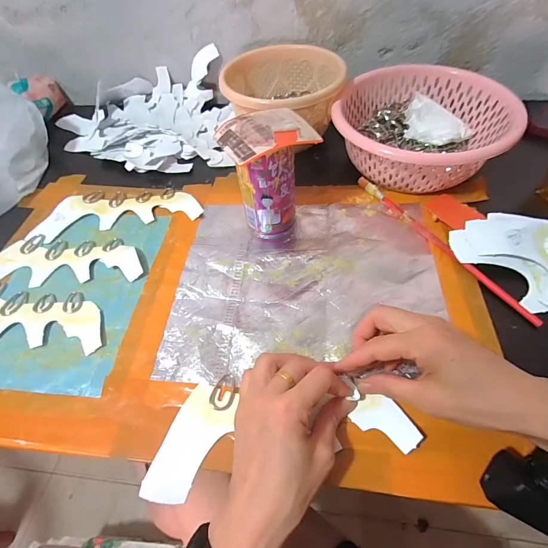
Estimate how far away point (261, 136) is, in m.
0.335
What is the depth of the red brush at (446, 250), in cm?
39.3
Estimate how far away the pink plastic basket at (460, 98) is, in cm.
46.0
